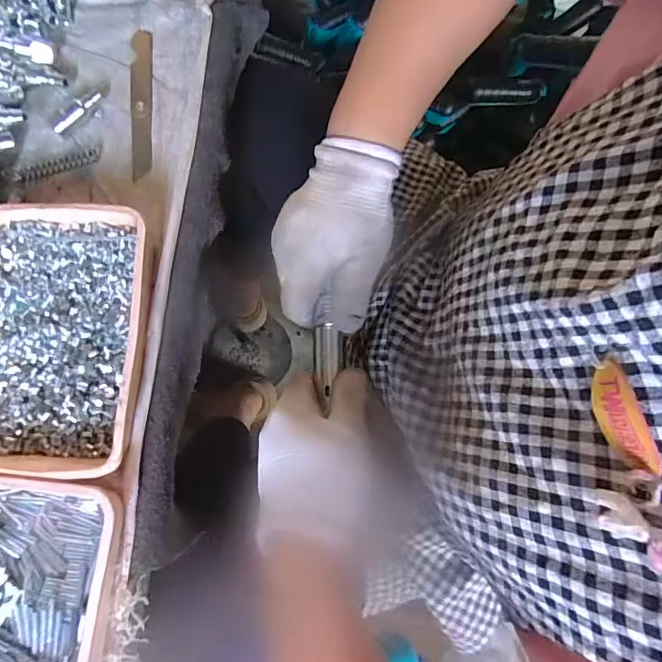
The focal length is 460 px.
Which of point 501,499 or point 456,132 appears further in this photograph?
point 456,132

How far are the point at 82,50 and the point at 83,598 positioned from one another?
18.62 inches

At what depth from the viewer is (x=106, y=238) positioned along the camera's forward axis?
357 millimetres

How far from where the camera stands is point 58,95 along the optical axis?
0.395 m

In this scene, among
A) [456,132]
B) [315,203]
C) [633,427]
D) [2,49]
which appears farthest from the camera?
[456,132]

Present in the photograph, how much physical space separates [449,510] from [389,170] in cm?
20.9

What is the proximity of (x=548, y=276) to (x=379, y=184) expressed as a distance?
135 millimetres

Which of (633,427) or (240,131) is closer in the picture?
(633,427)

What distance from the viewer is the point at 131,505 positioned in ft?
1.143

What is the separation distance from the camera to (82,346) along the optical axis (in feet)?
1.165

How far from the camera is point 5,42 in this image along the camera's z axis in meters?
0.381

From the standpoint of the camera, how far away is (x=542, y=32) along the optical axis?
58.7 cm

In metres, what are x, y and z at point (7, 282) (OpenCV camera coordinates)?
(-0.260, -0.040, 0.350)

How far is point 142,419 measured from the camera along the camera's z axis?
14.01 inches

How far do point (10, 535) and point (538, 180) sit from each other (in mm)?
428

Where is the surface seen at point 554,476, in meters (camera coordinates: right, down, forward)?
(0.092, 0.060, 0.204)

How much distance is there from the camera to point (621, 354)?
185 mm

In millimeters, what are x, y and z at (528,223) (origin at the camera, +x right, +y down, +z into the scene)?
(97, -54, 233)

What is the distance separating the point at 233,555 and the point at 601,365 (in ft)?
1.719

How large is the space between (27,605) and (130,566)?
7.5cm

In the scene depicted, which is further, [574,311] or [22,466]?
[22,466]

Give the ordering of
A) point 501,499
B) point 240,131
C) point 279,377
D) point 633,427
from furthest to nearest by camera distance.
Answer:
point 279,377 → point 240,131 → point 501,499 → point 633,427

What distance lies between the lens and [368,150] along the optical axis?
295 millimetres
